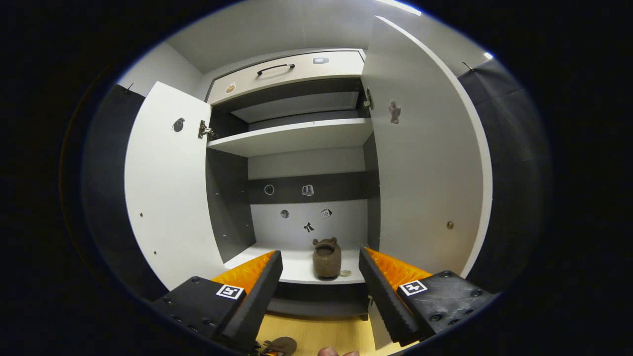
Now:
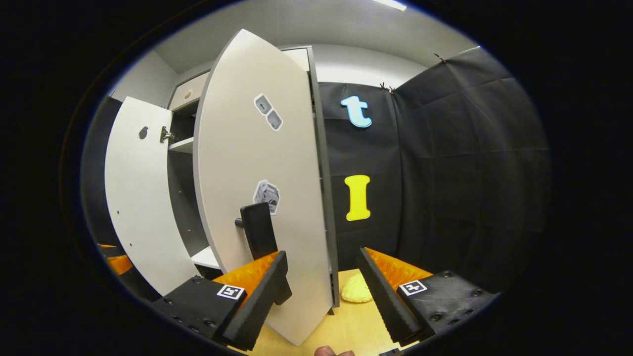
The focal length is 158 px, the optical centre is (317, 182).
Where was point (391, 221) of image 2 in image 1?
hidden
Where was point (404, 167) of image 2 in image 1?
hidden
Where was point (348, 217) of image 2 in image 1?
hidden
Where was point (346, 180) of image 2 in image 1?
hidden
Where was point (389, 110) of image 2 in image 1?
hidden
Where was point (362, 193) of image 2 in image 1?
hidden
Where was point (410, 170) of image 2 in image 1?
hidden
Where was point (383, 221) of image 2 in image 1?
hidden
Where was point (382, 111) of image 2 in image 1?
hidden
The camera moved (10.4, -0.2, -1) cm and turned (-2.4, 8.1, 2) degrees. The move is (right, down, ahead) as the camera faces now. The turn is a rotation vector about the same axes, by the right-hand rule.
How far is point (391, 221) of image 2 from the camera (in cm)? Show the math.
In image 1: hidden, so can't triangulate
Estimated depth ≈ 92.3 cm
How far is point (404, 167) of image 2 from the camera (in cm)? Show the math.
In image 1: hidden, so can't triangulate
Estimated depth ≈ 90.0 cm
